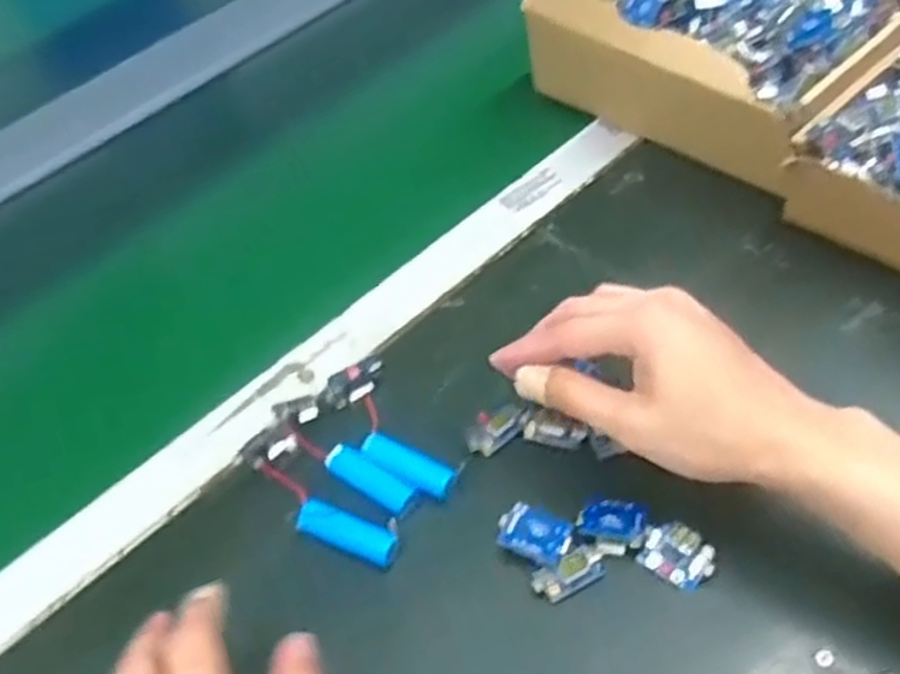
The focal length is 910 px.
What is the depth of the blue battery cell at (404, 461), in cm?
44.8
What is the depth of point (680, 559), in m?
0.399
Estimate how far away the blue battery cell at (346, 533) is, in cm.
43.2
